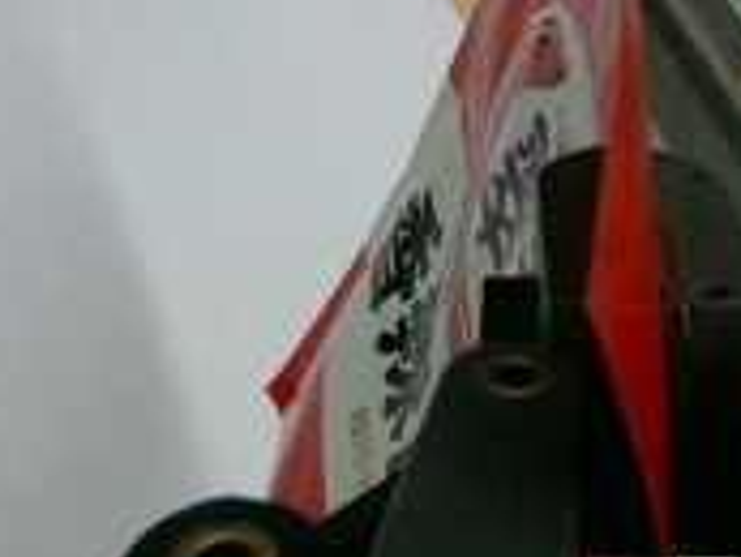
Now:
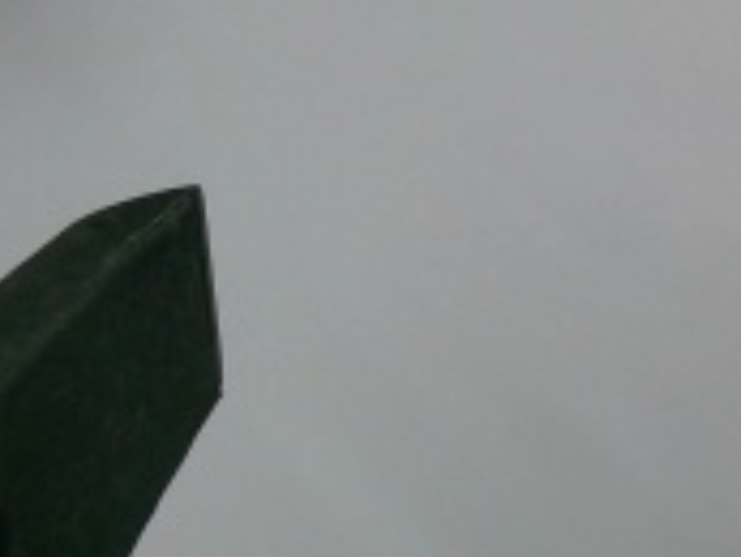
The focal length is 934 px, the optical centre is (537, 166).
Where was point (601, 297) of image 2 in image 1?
[44, 383]
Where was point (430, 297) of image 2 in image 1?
out of view
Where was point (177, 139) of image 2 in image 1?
out of view
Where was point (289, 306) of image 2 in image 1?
out of view
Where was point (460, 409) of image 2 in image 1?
out of view
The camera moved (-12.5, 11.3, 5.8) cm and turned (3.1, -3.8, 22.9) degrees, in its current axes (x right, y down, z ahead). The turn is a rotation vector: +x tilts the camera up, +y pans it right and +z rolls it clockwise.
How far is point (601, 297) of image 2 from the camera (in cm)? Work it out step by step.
Same point in image 1: (44, 383)
Lens distortion: small
With the camera's turn undone = (44, 383) rotated by (-3.1, 3.8, -22.9) degrees = (241, 591)
Shift in x = 241 - 601 = -360 px
Pixels from centre = 241 - 537 = -296 px
Depth = (focal length * move right - pixels from centre * move ahead) / shift = (934 * (-12.5) - (-296) * 5.8) / (-360) = (-11675 - (-1716.8)) / (-360) = -9958.2 / (-360) = 27.7 cm
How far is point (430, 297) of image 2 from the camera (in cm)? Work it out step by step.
Same point in image 1: out of view, so can't triangulate
Estimated depth ~ 26.6 cm
